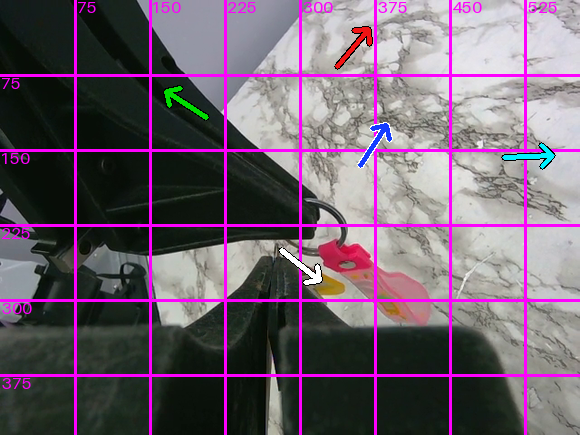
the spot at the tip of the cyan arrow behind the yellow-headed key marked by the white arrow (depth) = 8.3cm
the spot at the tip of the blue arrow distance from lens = 37.7cm
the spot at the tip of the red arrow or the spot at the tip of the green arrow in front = The spot at the tip of the green arrow
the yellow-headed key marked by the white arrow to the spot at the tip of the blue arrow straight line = 25.5cm
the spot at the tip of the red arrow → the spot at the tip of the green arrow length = 43.4cm
